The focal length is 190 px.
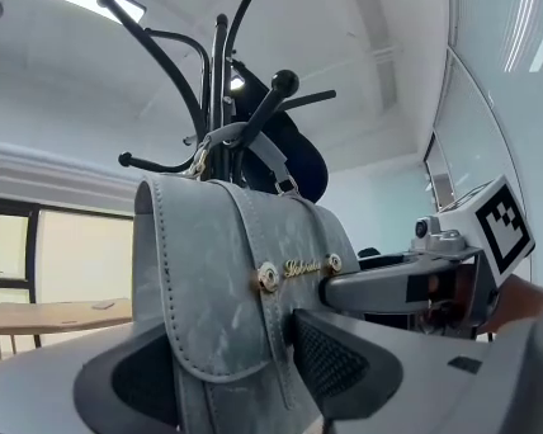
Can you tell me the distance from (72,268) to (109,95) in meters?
2.145

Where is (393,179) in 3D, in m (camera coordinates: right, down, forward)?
(1.805, -0.544, 2.613)

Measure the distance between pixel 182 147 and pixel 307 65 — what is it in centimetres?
199.8

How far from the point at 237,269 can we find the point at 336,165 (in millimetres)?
3304

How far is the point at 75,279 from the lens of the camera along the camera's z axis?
1.430 meters

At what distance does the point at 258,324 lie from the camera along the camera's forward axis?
84 millimetres

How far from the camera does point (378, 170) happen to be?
2739mm

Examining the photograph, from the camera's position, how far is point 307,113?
278.1 cm

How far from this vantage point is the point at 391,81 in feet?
6.992

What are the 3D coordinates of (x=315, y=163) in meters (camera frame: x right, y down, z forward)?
(0.066, -0.080, 0.282)

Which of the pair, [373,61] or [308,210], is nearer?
[308,210]

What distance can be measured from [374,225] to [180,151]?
3009 mm

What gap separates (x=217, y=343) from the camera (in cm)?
7.0

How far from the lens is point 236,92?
0.864ft

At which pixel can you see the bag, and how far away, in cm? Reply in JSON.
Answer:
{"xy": [218, 326], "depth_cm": 7.3}

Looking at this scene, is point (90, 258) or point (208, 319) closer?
point (208, 319)

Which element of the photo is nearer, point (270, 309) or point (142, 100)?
point (270, 309)

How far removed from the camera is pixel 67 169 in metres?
1.127
